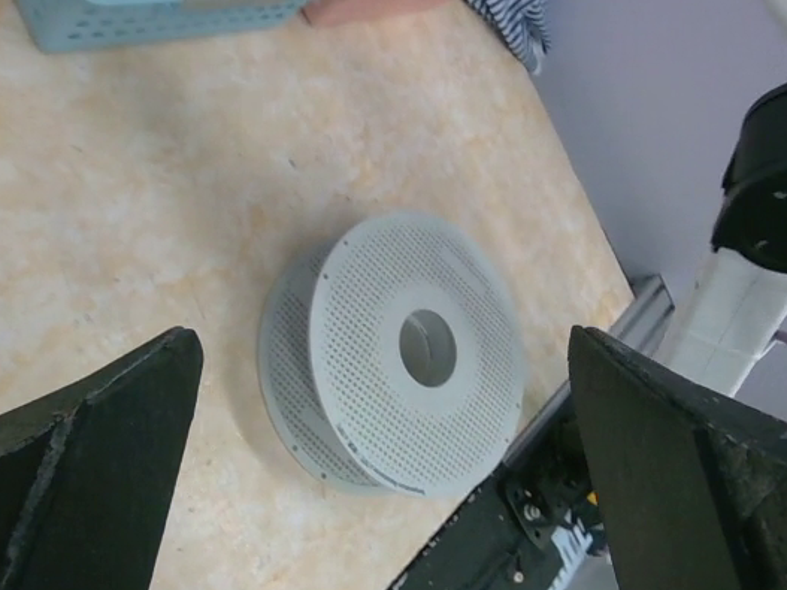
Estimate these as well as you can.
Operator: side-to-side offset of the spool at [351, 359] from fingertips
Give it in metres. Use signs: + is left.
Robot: +0.019
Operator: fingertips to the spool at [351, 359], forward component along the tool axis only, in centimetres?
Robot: 13.0
